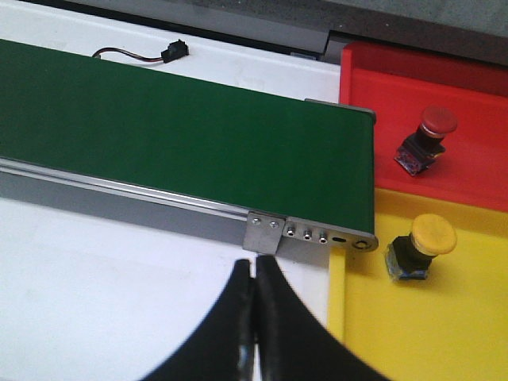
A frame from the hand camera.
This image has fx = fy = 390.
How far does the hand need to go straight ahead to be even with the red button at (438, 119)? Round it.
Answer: 31 centimeters
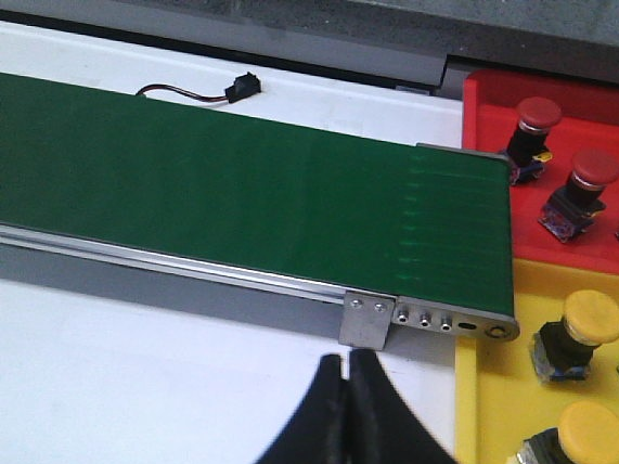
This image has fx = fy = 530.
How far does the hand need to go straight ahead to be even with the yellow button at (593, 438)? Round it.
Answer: 14 centimeters
